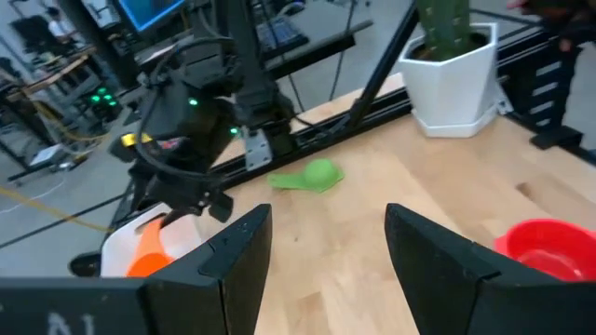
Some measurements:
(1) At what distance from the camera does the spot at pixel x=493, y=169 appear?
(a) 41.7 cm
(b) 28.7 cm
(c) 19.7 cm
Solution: a
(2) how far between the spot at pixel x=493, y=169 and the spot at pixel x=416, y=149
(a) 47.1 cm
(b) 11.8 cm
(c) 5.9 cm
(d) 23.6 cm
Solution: b
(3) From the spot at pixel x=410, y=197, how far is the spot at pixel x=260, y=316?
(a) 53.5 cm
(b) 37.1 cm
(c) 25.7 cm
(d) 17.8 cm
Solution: c
